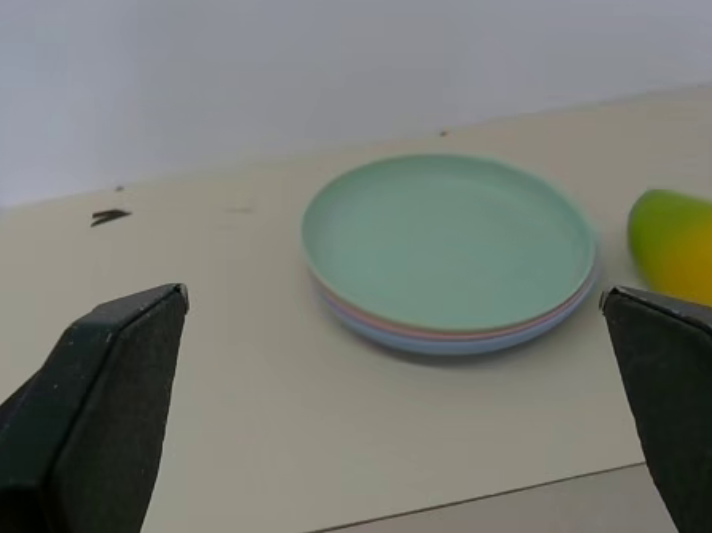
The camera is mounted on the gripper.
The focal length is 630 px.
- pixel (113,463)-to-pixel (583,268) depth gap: 317 mm.
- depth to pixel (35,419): 64 mm.
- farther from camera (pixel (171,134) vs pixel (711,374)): Pixel (171,134).
